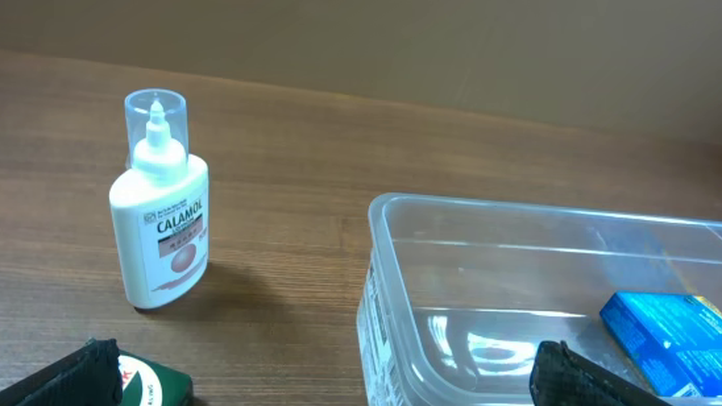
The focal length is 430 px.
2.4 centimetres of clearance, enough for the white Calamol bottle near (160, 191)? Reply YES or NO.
NO

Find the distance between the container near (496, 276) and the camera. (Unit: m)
0.300 metres from the camera.

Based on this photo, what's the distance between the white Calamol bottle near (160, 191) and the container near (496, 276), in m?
About 0.227 metres.

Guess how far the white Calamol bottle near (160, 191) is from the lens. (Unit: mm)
About 229 millimetres from the camera.

